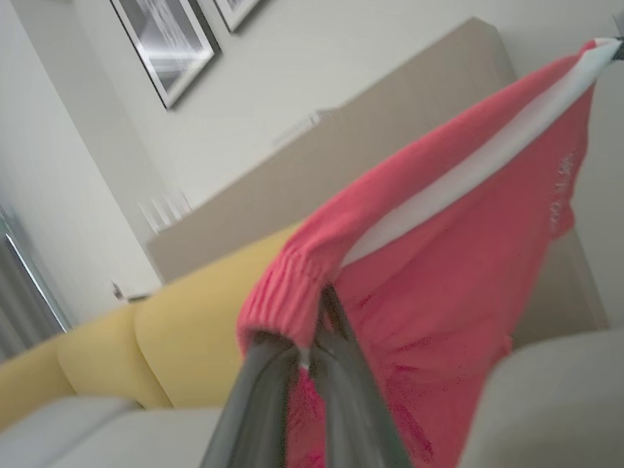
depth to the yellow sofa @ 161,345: 1212 millimetres
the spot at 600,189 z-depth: 882 millimetres
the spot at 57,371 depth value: 2055 millimetres
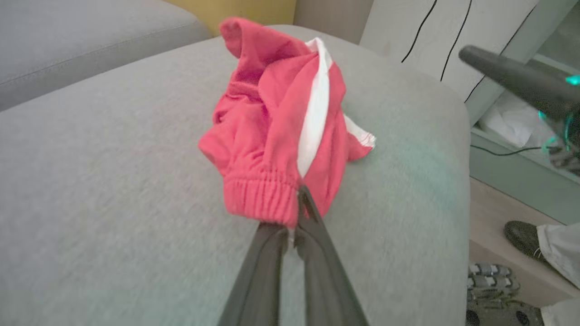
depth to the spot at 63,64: 365 millimetres
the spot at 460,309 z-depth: 160 millimetres
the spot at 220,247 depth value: 149 millimetres
